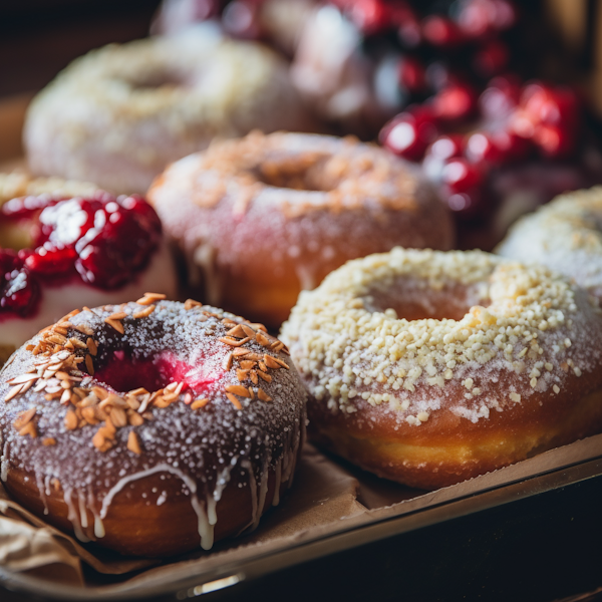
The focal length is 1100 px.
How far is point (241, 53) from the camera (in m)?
0.435
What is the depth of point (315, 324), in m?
0.283
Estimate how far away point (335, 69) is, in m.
0.424
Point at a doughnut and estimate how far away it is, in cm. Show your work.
Location: (289, 214)
Edges: (166, 229), (436, 199)
Size in pixels = √((436 − 166)² + (229 − 199)²) = 272 px
True size ≈ 8.1 cm
Distance from the camera = focal length × true size / size in pixels = 1100 × 8.1 / 272 = 32.8 cm
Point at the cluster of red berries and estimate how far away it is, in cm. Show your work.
Location: (485, 133)
Edges: (392, 152), (581, 111)
Size in pixels = √((581 − 392)² + (152 − 111)²) = 193 px
True size ≈ 6.8 cm
Distance from the camera = focal length × true size / size in pixels = 1100 × 6.8 / 193 = 38.8 cm
